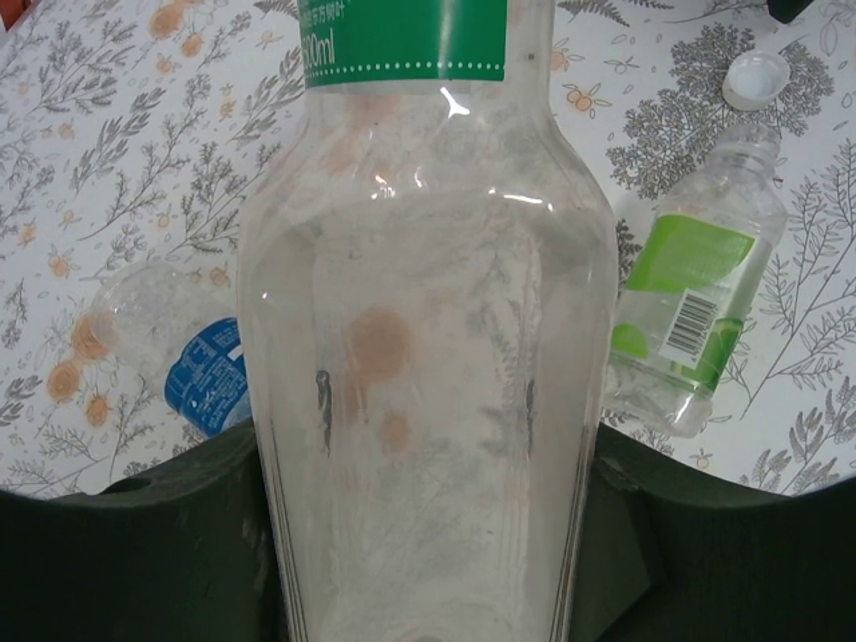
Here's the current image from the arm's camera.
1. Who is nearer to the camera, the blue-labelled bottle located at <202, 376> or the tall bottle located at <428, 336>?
The tall bottle is nearer.
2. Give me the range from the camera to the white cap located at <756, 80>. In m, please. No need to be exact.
Depth: 0.30 m.
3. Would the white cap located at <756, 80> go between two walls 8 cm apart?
Yes.
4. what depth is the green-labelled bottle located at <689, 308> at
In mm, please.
Maybe 238 mm.
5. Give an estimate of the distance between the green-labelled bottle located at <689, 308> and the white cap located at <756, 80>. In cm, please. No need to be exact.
My estimate is 16 cm.
